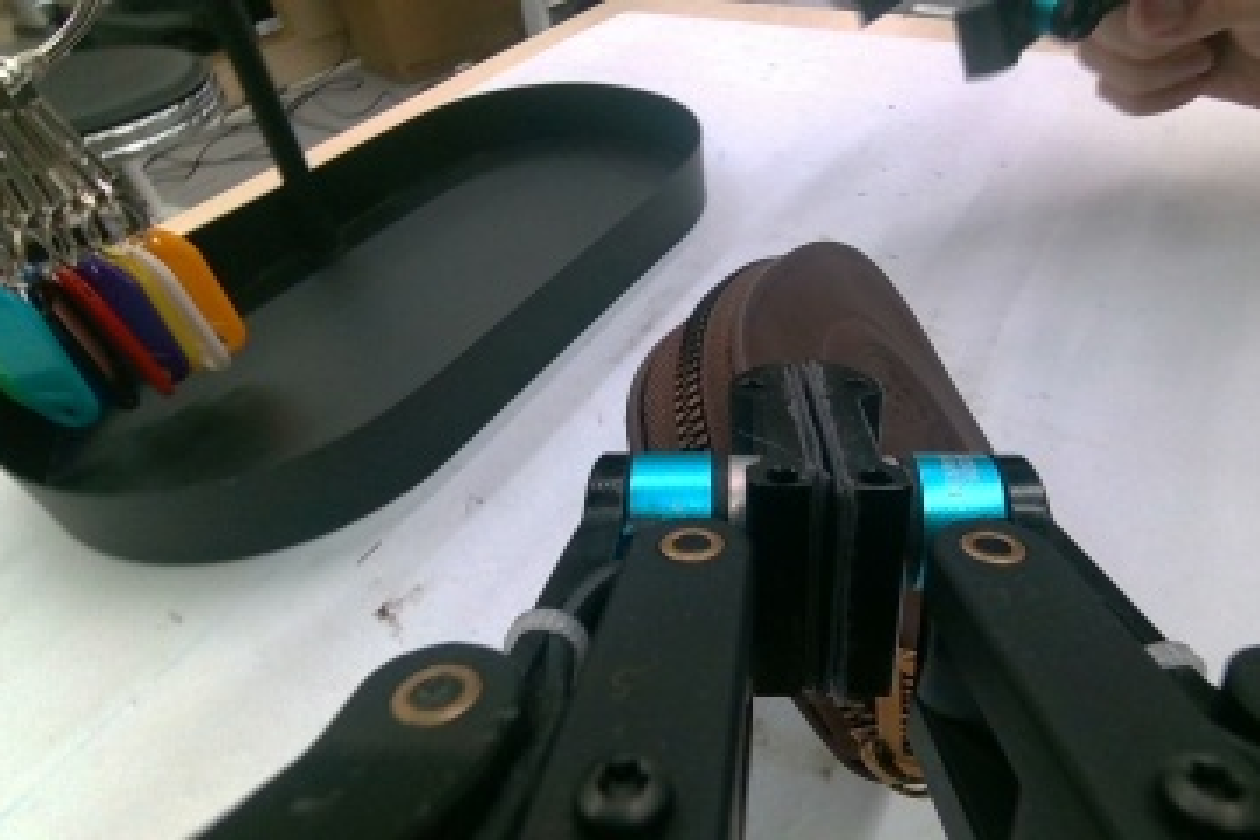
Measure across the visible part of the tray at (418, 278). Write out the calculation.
Actual size ≈ 29.5 cm
Edge pixels: (77, 534), (647, 92)
Size in pixels = √((647 - 77)² + (534 - 92)²) = 721 px
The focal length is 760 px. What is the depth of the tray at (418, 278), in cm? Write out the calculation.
Depth = focal length · actual size / size in pixels = 760 · 29.5 / 721 = 31.1 cm
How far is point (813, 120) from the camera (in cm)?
41.8
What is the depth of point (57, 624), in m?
0.20
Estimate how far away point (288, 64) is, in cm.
242.0
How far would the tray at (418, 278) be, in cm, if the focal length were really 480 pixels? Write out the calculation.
Depth = focal length · actual size / size in pixels = 480 · 29.5 / 721 = 19.6 cm
